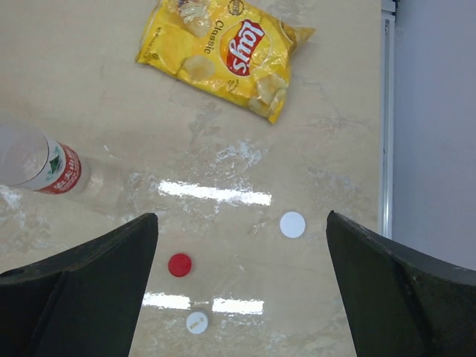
Input: Which way, right or left, should the view swing so the shot moves off the white cap at pixel <197, 320> and onto the bottle at pixel <39, 163>?
Output: left
Input: Sorting the white cap at pixel <197, 320> and the bottle at pixel <39, 163> by pixel x in ascending order, which comes first, the bottle at pixel <39, 163> or the white cap at pixel <197, 320>?
Output: the bottle
